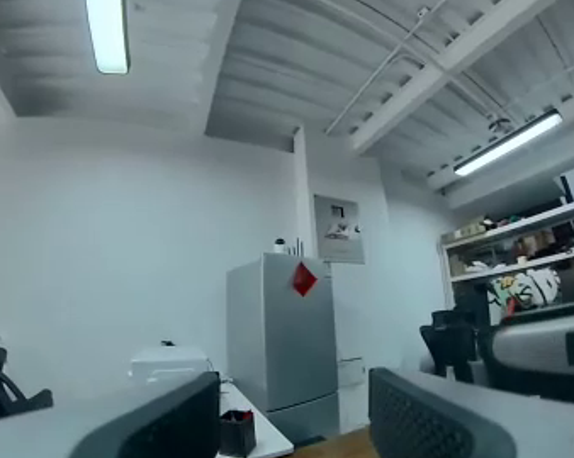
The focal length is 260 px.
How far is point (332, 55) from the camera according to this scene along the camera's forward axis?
5.320 ft

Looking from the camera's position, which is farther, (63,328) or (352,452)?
(63,328)

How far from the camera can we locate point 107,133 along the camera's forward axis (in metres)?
1.77

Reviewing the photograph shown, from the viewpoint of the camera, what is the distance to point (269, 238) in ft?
6.69

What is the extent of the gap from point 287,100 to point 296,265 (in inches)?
56.56

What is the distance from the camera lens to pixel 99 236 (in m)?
1.54

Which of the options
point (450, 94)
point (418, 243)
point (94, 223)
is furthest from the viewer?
point (418, 243)

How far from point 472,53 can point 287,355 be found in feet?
7.19

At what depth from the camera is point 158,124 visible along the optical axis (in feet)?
6.47

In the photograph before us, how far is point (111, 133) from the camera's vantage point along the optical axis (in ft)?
5.84

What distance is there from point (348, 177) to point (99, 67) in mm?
2070

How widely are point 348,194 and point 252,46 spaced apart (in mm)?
1420

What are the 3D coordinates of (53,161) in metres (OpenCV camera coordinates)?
(-1.767, -0.528, 1.525)

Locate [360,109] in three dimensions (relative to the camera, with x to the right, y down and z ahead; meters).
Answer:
(0.658, -1.078, 2.143)

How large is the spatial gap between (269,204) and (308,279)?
2.904 feet

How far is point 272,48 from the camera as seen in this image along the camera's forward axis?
156.5 centimetres

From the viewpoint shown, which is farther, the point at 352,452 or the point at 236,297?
the point at 236,297

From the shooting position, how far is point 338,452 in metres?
0.63

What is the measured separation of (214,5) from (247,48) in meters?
0.37

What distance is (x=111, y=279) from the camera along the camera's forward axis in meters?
1.49

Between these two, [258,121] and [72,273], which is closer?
[72,273]

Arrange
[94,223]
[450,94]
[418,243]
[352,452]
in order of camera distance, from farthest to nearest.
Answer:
[418,243], [450,94], [94,223], [352,452]

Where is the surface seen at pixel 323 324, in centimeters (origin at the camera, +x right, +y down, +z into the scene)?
(21.4, 56.3, 143.3)
